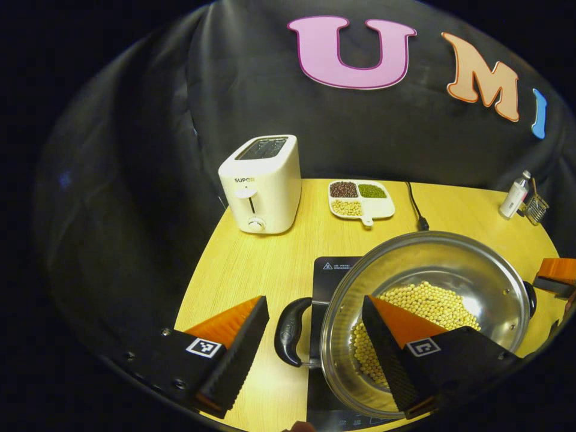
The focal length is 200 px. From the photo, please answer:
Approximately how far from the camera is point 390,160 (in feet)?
1.613

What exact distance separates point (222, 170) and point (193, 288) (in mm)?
253

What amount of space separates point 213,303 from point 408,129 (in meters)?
0.649

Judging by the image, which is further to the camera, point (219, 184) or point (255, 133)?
point (219, 184)

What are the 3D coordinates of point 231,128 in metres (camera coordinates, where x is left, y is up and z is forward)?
(0.181, 0.298, 0.512)

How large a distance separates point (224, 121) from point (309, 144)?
27.6 cm

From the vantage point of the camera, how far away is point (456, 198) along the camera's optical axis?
0.433 metres

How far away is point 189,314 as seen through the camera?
0.257 metres

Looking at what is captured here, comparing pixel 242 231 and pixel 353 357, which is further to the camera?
pixel 242 231

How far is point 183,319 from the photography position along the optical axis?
24.8 centimetres

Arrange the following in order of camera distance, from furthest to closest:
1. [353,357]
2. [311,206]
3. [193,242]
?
1. [193,242]
2. [311,206]
3. [353,357]

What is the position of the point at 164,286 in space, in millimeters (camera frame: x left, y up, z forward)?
(437, -267, 521)

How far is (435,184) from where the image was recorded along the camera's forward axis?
1.642 ft

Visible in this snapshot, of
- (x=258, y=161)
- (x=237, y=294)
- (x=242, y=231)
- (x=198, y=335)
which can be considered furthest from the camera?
(x=242, y=231)

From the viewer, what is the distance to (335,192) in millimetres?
484

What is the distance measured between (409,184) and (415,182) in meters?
0.048

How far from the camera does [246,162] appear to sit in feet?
1.119

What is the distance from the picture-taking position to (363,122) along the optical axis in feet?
1.420

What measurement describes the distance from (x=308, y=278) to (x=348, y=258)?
0.273 ft

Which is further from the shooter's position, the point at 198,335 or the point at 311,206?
the point at 311,206

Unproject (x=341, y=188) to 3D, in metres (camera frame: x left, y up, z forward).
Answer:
(-0.142, 0.086, 0.499)

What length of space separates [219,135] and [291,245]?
444mm

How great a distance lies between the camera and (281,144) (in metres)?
0.424
